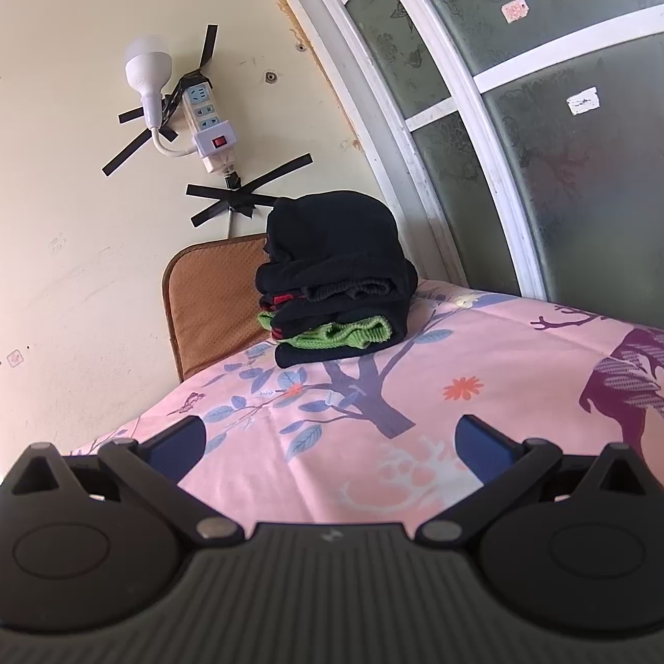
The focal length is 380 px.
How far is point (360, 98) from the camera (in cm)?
59.2
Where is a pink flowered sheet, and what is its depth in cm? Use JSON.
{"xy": [345, 441], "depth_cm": 30.0}
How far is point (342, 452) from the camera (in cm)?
28.8
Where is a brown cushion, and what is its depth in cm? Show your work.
Position in the image: (209, 282)
Endpoints: (209, 242), (228, 356)
Size in the image = sqrt((228 - 209)^2 + (356 - 242)^2) = 116 px
Physical size: about 19.2 cm
Distance = focal length * physical size / size in the image = 380 * 19.2 / 116 = 62.9 cm
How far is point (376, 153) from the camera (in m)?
0.628
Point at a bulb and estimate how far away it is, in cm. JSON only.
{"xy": [146, 56], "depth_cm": 42.2}
